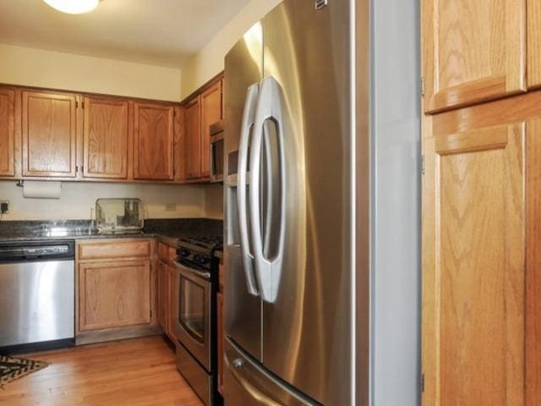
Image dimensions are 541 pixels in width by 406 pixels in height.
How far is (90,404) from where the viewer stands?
245 centimetres

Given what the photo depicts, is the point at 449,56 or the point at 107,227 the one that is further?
the point at 107,227

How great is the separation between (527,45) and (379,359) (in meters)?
0.74

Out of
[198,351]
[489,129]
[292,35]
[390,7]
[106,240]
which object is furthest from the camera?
[106,240]

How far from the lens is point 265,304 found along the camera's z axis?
52.7 inches

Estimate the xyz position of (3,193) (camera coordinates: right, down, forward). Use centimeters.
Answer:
(-239, -9, 371)

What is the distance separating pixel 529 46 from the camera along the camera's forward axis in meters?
0.78

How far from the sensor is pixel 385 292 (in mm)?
998

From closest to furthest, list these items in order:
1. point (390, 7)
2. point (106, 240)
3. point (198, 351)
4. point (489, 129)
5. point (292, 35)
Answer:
1. point (489, 129)
2. point (390, 7)
3. point (292, 35)
4. point (198, 351)
5. point (106, 240)

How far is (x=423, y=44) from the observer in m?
1.01

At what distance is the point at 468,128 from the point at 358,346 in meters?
0.56

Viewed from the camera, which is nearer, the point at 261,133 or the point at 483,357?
the point at 483,357

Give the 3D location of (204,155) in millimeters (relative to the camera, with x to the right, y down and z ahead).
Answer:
(-561, -404, 3498)

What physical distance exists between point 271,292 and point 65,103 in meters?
3.23

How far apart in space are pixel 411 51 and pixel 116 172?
3.33m

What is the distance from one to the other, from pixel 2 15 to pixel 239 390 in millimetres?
3162

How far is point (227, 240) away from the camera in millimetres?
1709

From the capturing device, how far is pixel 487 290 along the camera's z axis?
0.86 meters

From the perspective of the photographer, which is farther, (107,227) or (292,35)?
(107,227)

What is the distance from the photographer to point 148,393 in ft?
8.53

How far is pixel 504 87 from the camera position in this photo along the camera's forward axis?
2.71ft

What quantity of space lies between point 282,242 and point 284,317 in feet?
0.75

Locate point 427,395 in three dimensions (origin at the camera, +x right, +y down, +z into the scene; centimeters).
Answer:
(38, 46, 100)
